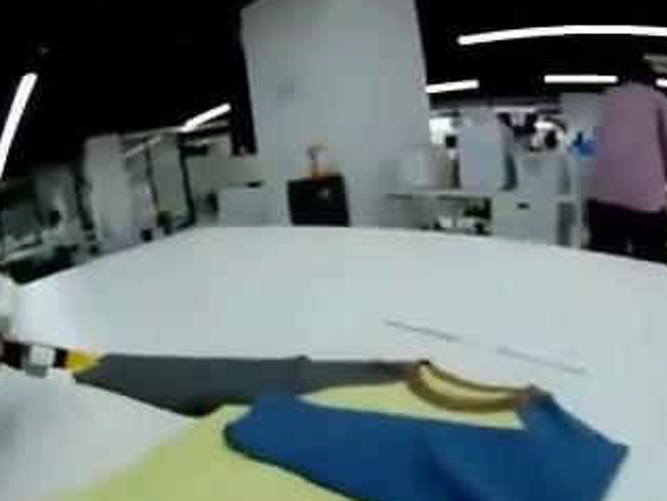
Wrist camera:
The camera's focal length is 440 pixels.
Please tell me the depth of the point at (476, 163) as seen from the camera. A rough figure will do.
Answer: About 252 centimeters.
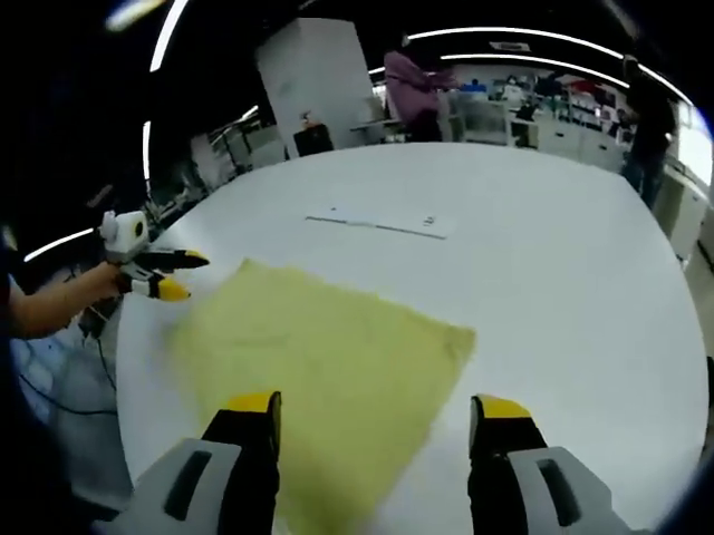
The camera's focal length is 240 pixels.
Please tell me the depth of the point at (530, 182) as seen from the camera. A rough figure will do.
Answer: About 37 centimeters.
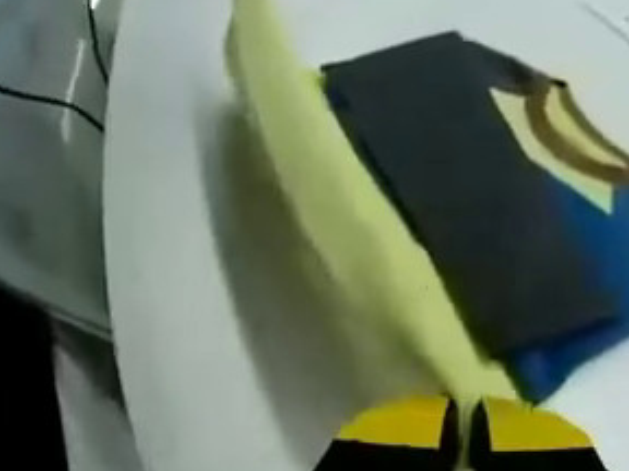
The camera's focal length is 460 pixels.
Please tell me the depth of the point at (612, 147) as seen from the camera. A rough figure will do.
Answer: About 31 centimeters.
